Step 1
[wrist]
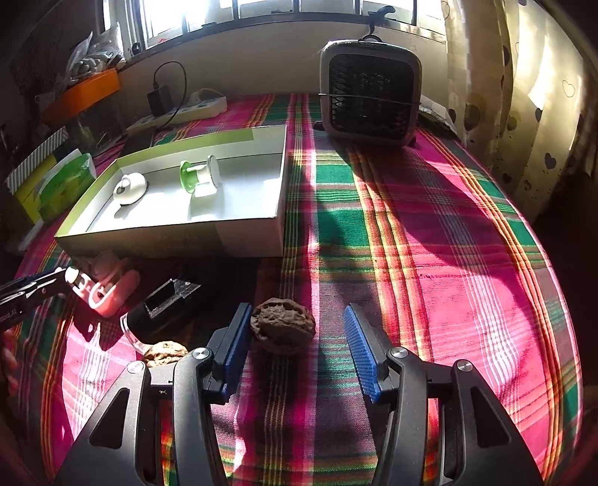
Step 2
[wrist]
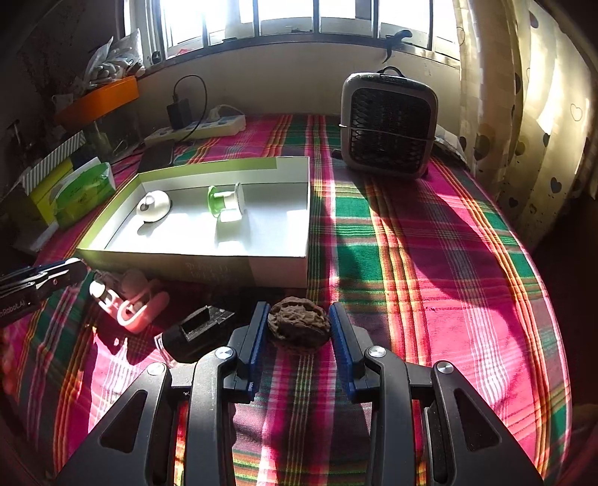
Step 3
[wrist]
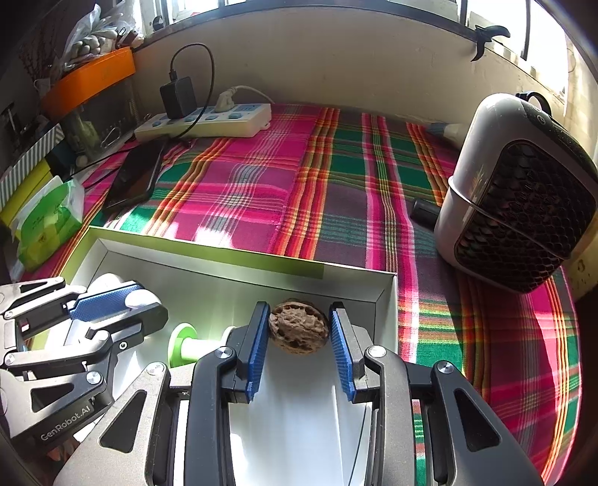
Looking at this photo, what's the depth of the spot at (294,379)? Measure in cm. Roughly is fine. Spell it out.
Eleven centimetres
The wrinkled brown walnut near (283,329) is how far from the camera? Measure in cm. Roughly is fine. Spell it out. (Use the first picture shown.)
Ten centimetres
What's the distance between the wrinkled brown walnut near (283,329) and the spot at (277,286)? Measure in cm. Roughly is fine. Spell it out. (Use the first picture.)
Four centimetres
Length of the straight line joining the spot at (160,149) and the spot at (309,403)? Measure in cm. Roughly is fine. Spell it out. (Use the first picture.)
Twenty-nine centimetres
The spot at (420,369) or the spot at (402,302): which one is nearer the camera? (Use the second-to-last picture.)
The spot at (420,369)
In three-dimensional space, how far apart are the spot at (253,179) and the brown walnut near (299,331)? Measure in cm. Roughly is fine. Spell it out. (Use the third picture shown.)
Sixteen centimetres
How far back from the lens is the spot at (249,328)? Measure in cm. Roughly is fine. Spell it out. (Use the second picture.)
Nine centimetres
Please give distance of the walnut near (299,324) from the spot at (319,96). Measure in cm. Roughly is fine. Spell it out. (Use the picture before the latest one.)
Fifty-four centimetres
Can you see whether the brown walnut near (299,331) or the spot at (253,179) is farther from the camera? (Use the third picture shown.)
The spot at (253,179)
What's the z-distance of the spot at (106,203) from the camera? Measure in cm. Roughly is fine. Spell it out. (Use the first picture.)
Twenty-two centimetres
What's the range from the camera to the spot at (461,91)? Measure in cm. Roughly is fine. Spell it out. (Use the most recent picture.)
Twenty-four centimetres
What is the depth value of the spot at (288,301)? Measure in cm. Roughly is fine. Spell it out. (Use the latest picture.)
Twelve centimetres
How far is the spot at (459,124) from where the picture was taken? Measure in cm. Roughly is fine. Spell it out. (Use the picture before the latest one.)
Thirty-six centimetres
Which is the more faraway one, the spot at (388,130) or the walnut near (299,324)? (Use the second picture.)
The spot at (388,130)
